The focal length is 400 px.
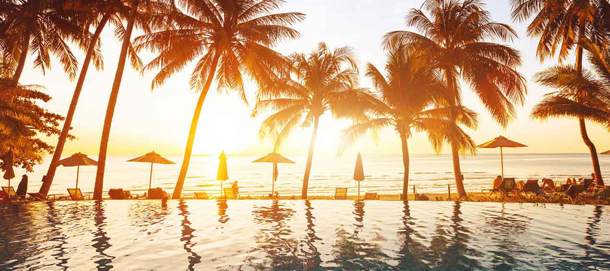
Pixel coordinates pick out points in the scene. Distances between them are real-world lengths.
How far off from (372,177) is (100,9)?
46.9 metres

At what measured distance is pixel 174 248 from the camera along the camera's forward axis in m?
7.91

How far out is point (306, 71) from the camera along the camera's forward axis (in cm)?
2330

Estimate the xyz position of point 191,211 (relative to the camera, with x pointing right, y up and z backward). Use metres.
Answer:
(-3.99, -2.68, -13.95)

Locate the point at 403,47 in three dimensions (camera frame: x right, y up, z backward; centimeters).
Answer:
(532, 474, -2129)

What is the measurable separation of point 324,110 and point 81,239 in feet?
54.2

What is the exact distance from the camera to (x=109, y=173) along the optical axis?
76058mm

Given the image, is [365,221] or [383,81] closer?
[365,221]

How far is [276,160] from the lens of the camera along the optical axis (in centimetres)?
2307

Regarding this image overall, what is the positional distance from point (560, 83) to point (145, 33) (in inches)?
825

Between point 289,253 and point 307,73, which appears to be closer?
point 289,253

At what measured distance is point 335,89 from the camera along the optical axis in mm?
23252

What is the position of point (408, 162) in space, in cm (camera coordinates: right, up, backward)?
(577, -149, -2193)

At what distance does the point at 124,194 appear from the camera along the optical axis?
2039 cm

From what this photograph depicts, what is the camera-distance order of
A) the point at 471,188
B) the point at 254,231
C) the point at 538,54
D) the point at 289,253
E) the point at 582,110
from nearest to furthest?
the point at 289,253
the point at 254,231
the point at 582,110
the point at 538,54
the point at 471,188

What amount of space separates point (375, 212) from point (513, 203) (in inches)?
252

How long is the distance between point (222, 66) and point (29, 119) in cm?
895

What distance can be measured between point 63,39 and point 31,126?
19.4 ft

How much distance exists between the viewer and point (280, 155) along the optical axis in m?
24.2

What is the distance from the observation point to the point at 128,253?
7495mm

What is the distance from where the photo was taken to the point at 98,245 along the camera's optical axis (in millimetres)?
8212

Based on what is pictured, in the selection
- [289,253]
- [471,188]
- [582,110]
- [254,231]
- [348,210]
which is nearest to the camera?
[289,253]

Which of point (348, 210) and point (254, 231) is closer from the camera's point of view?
point (254, 231)
